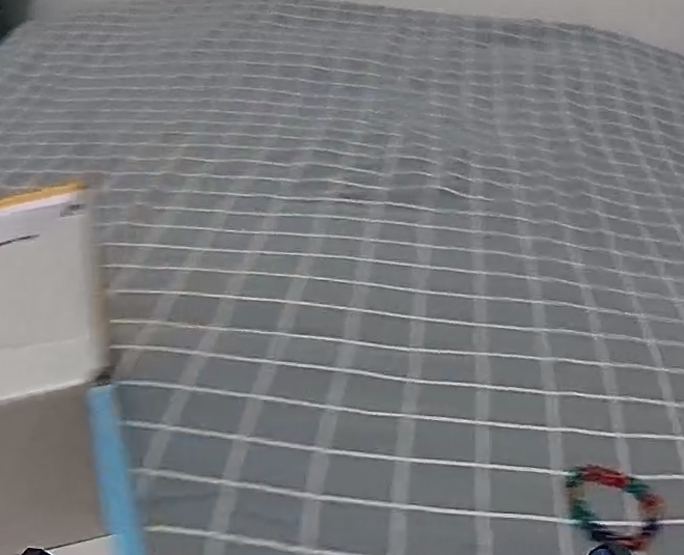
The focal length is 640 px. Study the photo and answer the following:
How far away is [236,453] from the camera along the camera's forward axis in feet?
1.215

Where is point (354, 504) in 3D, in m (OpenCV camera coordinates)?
(0.008, 0.128, 0.345)

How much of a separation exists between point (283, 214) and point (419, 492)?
0.342 meters

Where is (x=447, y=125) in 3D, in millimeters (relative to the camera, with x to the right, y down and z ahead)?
(139, -204, 821)

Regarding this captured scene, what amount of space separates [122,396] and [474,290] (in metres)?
0.296

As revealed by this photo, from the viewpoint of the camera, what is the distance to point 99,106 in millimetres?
843

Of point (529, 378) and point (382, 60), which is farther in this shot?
point (382, 60)

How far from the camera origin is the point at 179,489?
1.132 ft

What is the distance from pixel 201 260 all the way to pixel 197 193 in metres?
0.132

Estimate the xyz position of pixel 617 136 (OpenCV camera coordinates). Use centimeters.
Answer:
(38.8, -21.2, 83.9)

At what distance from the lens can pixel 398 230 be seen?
60.8cm

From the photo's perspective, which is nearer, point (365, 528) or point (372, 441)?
point (365, 528)

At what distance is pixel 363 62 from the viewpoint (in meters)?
0.957

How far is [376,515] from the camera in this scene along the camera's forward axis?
0.340m

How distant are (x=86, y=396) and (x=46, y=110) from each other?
28.55 inches

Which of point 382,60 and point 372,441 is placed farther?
point 382,60

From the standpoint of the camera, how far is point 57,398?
0.826 feet

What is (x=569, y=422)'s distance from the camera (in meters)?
0.407

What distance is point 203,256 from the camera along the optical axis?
55.4cm

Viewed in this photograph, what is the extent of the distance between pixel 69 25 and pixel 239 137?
57.6cm

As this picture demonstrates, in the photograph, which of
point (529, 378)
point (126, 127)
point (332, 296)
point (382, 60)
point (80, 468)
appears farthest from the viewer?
point (382, 60)

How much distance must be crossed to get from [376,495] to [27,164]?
0.606 m

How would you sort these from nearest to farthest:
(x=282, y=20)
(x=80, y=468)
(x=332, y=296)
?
(x=80, y=468)
(x=332, y=296)
(x=282, y=20)
